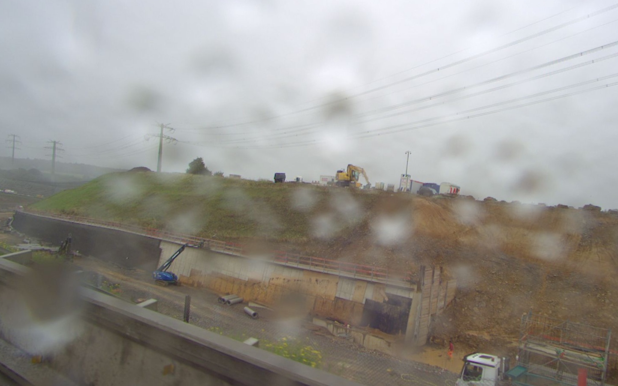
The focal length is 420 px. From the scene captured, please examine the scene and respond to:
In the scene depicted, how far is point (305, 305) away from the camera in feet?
148

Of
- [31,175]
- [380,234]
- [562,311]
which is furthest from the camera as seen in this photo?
[380,234]

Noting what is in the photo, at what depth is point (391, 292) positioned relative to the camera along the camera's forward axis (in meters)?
38.9

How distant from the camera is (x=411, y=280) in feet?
124

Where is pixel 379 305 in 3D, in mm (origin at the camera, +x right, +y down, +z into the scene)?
(6724, 10356, 39318)

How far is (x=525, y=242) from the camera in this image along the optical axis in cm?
5044

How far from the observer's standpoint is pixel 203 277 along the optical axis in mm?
58495

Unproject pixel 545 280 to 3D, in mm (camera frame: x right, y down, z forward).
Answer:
(26189, 9269, 44062)

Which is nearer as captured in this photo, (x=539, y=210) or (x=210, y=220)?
(x=539, y=210)

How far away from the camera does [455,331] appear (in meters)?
40.1

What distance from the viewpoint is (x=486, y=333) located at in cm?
3969

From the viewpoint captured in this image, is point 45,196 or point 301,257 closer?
point 45,196

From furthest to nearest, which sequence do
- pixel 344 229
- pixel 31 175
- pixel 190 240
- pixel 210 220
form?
1. pixel 210 220
2. pixel 190 240
3. pixel 344 229
4. pixel 31 175

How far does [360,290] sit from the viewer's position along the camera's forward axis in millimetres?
41167

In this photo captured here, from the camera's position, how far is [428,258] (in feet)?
146

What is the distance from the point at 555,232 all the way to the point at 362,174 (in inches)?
1197

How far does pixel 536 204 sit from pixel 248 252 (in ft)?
131

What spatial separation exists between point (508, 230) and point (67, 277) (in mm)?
55243

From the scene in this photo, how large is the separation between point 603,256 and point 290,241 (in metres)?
36.7

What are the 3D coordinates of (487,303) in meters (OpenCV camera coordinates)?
(19.37, 11.46, 43.58)

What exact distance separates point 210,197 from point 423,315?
52.8 meters

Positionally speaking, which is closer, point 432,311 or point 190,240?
point 432,311

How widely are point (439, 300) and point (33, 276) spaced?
40.3 metres
